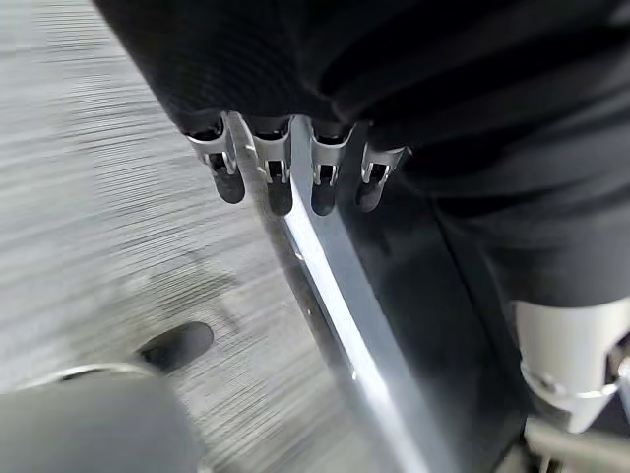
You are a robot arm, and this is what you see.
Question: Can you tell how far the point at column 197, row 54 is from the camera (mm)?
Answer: 63 mm

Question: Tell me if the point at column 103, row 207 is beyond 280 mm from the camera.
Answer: yes

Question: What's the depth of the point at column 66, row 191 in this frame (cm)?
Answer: 48.5 cm

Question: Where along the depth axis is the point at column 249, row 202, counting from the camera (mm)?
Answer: 583 mm

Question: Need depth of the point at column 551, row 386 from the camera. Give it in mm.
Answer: 88 mm

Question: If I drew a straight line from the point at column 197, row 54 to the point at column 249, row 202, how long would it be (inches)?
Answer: 21.0 in

